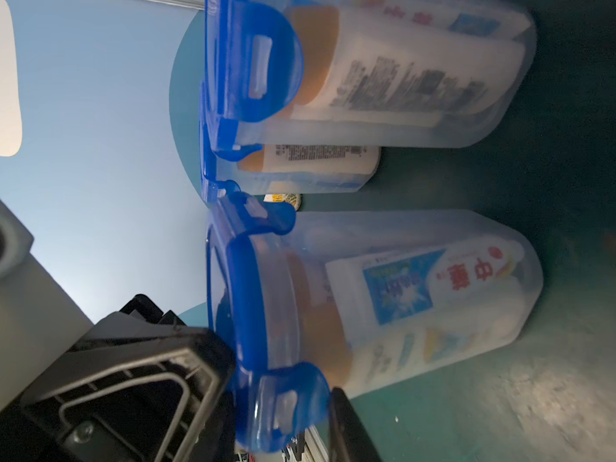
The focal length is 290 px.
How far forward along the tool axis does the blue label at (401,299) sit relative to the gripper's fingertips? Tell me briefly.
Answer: 0.027 m more.
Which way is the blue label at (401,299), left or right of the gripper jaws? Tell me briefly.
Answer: Should be right.
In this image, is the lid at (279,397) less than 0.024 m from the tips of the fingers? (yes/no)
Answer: Yes.
